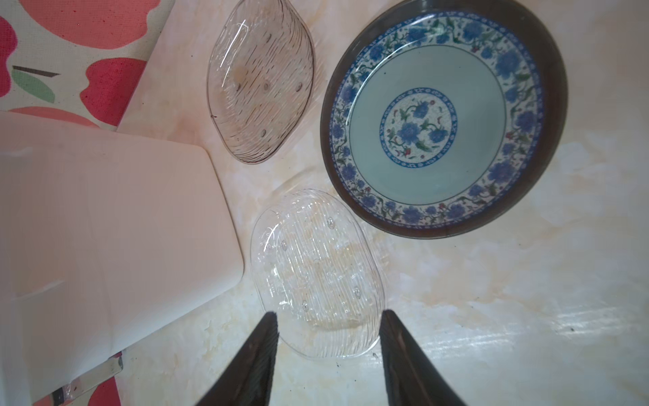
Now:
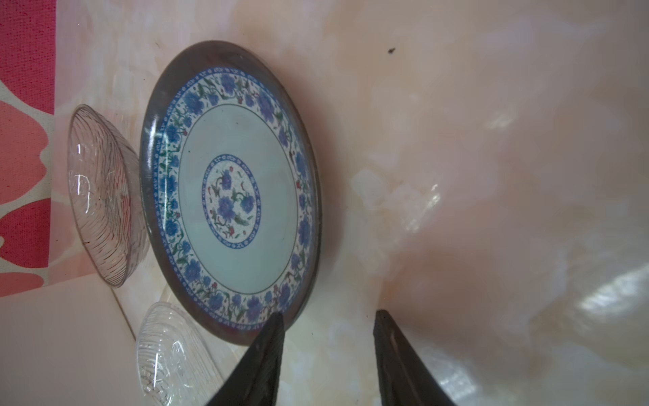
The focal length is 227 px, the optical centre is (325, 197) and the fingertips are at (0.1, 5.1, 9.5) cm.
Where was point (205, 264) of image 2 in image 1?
[361, 171]
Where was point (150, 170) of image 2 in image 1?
[342, 76]
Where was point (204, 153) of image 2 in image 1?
[403, 80]
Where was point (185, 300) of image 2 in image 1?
[342, 192]
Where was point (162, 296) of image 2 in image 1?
[281, 185]
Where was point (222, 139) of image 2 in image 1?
[434, 75]
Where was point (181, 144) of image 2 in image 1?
[378, 64]
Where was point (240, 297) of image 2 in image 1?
[395, 204]
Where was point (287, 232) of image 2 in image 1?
[475, 168]
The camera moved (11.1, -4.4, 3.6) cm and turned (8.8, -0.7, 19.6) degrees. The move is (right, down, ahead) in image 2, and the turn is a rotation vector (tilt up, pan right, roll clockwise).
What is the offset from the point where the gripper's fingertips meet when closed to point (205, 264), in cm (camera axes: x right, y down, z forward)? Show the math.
Match in image 1: (361, 171)
Lens distortion: small
Without the rotation = (361, 171) rotated by (-8.8, 0.7, -19.6) degrees = (359, 194)
Shift in x = 359 - 205 = 154 px
Pixels from centre = 359 - 325 = 34 px
Depth = (focal length · move right - pixels from centre · move ahead) / shift = (227 · 11.1 - 34 · 3.6) / 154 = (2519.7 - 122.4) / 154 = 2397.3 / 154 = 15.6 cm
Right of the camera ≈ -8.3 cm
Down from the camera ≈ 4.3 cm
From the fingertips = (right, down, depth) - fingertips = (-8.3, 4.3, 15.6) - (0.1, 5.1, 9.5) = (-8.4, -0.8, 6.1) cm
Between the fingers? no
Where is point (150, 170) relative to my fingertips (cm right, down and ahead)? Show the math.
Match in image 1: (342, 76)
Lens distortion: small
Without the rotation = (342, 76) rotated by (-8.8, 0.7, -19.6) degrees = (310, 118)
Shift in x = 310 - 150 = 160 px
Pixels from centre = 310 - 325 = -15 px
Depth = (focal length · move right - pixels from centre · move ahead) / shift = (227 · 11.1 - (-15) · 3.6) / 160 = (2519.7 - (-54)) / 160 = 2573.7 / 160 = 16.1 cm
Right of the camera = (x - centre x) · depth / focal length = (150 - 325) · 16.1 / 227 = -12.4 cm
Down from the camera = (y - centre y) · depth / focal length = (170 - 197) · 16.1 / 227 = -1.9 cm
From the fingertips = (right, down, depth) - fingertips = (-12.4, -1.9, 16.1) - (0.1, 5.1, 9.5) = (-12.5, -7.0, 6.6) cm
Between the fingers? no
